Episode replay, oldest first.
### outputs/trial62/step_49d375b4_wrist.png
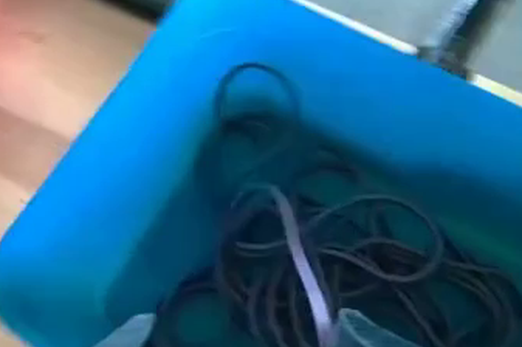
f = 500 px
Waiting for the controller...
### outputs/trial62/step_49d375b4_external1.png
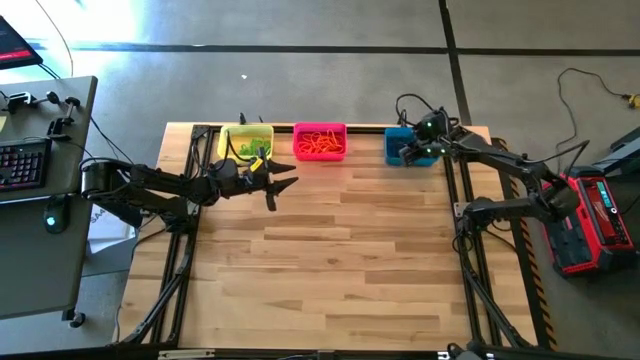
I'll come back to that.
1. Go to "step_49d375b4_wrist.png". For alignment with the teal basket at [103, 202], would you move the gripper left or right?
Left.
